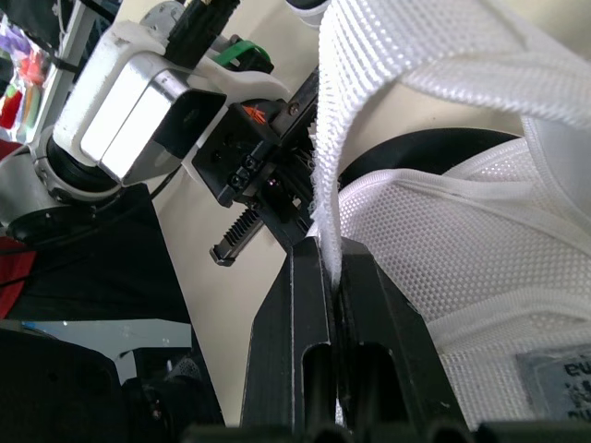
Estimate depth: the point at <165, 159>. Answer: approx. 13.2 centimeters
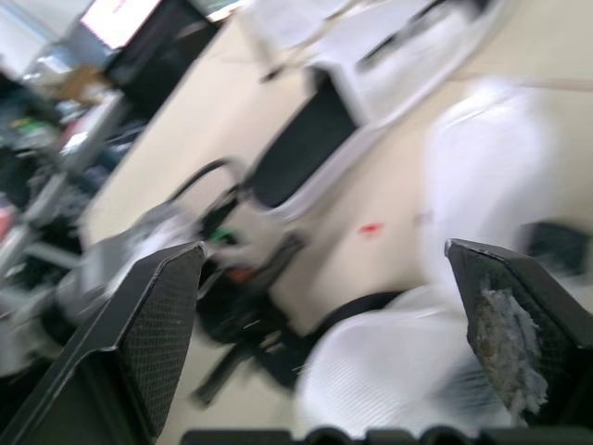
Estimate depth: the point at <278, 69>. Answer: approx. 47.3 centimeters
